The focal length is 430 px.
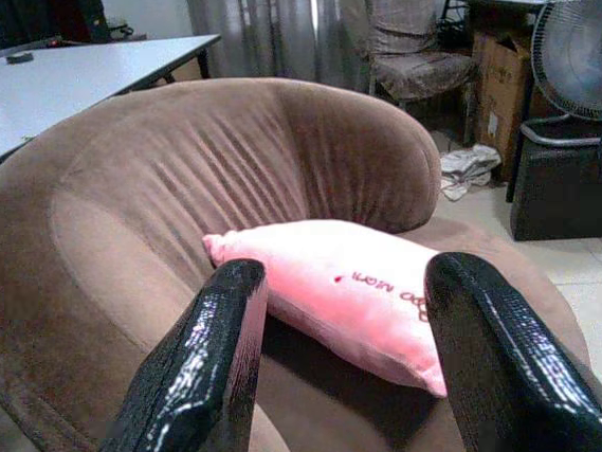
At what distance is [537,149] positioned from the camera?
4.196 ft

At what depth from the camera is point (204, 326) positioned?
0.07 meters

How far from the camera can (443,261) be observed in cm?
9.2

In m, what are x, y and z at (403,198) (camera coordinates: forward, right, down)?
(0.873, 0.206, -0.055)

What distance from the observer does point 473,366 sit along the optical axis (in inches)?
3.01

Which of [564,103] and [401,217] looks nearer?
[401,217]

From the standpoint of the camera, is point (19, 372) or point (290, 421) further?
point (290, 421)

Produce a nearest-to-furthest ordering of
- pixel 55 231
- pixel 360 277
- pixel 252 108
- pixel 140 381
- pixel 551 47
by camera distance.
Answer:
pixel 140 381 < pixel 55 231 < pixel 360 277 < pixel 252 108 < pixel 551 47

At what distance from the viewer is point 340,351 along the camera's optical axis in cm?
51.1

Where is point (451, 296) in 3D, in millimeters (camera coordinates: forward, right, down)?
(87, 30, 14)

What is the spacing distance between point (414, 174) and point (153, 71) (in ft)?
1.90

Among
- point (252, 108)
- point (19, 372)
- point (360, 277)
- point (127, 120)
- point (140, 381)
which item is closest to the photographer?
point (140, 381)

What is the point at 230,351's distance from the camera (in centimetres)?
6.5

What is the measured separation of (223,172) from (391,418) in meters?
0.44

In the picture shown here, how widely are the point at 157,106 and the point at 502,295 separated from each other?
0.68m

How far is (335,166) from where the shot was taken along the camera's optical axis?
2.763 feet

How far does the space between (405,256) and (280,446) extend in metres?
0.27

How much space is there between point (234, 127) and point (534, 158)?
3.126ft

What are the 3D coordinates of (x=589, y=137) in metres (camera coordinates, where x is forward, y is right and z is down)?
(1.259, 0.849, -0.261)

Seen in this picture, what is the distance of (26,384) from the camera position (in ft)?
1.08

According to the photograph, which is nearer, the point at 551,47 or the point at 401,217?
the point at 401,217

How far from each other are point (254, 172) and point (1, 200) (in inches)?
14.91

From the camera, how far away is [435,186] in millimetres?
894
